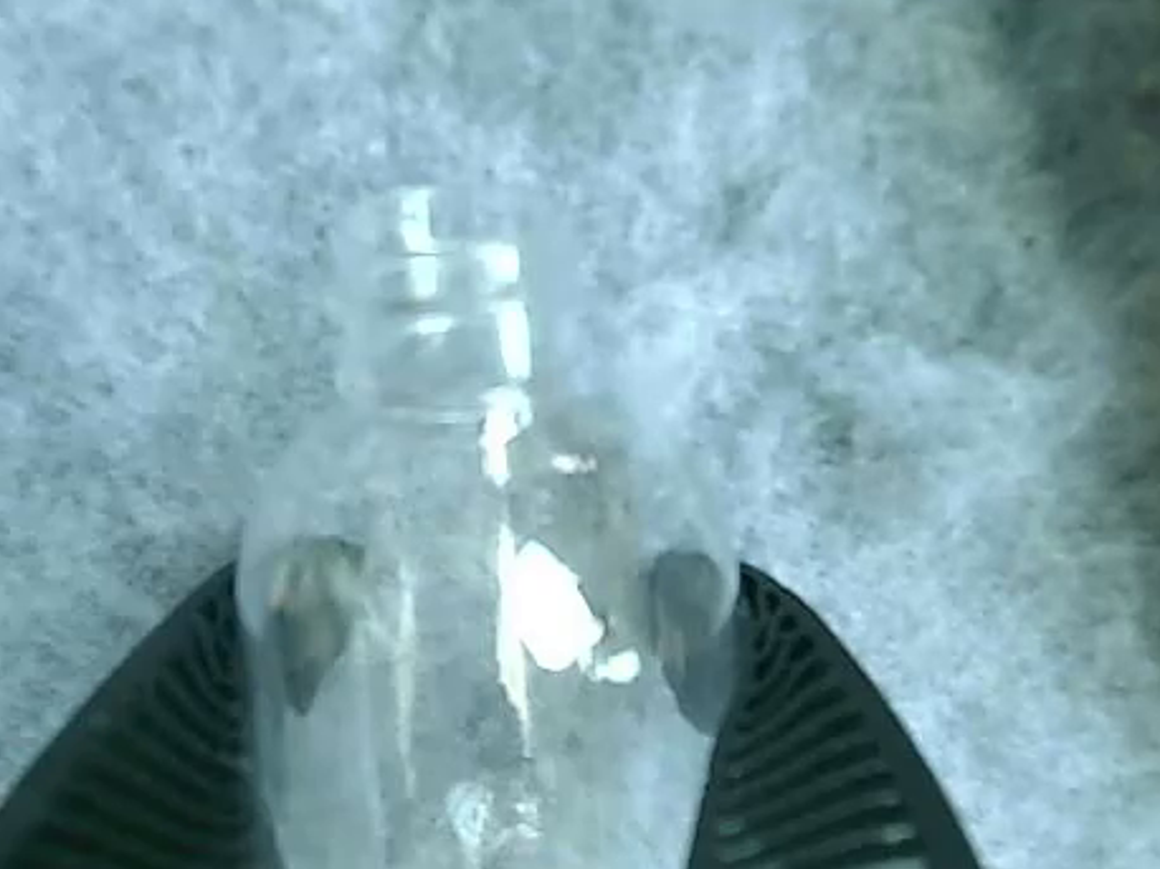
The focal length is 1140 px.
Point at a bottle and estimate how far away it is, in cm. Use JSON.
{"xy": [492, 682], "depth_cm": 10.0}
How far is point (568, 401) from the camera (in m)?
0.10
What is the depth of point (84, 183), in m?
0.10
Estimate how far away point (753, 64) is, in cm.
9.7
